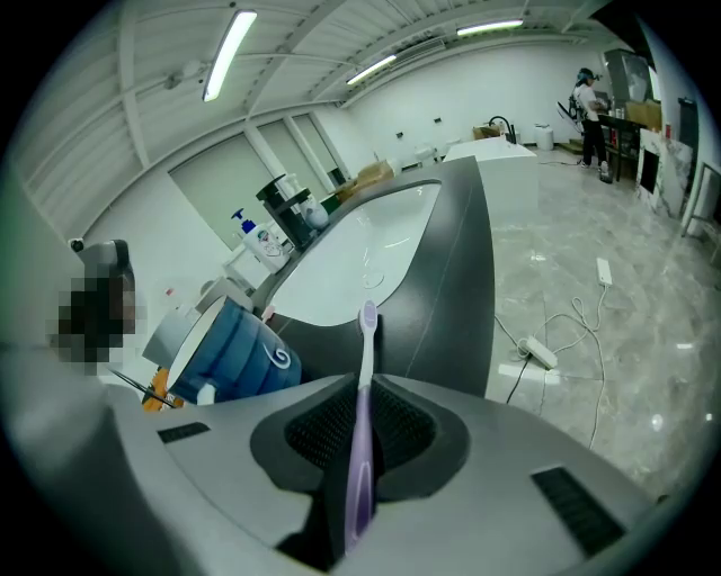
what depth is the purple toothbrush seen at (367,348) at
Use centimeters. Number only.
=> 12.8
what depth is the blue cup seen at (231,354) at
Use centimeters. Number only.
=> 7.9
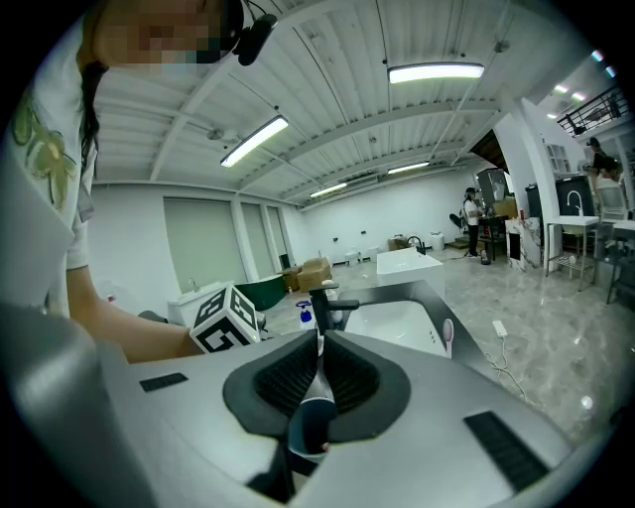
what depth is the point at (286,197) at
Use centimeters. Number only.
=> 465.6
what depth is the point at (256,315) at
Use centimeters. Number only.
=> 22.2
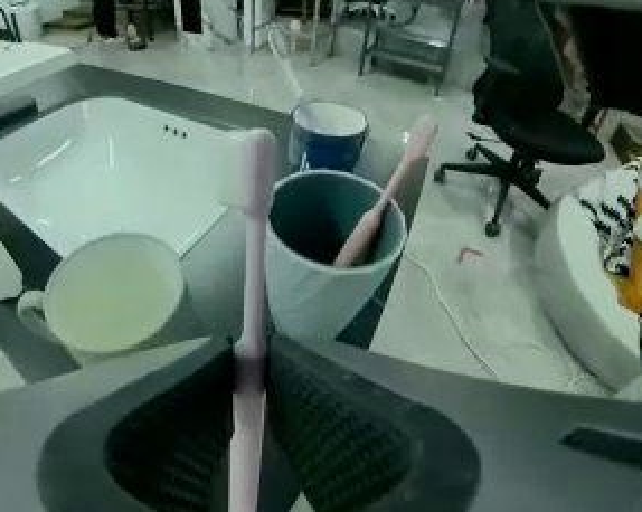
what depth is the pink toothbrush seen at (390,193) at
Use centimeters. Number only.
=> 20.7
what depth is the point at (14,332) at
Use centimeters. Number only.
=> 22.2
